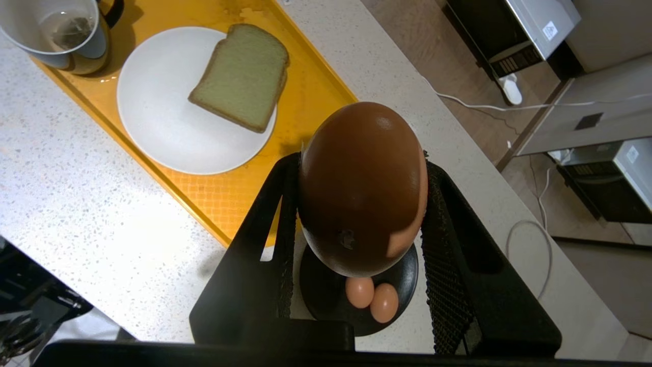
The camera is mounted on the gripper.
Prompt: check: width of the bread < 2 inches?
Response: No

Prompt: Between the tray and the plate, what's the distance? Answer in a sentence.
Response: The distance of the tray from the plate is about 5.1 inches.

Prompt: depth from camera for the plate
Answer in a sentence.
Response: The depth at the plate is 17.2 inches.

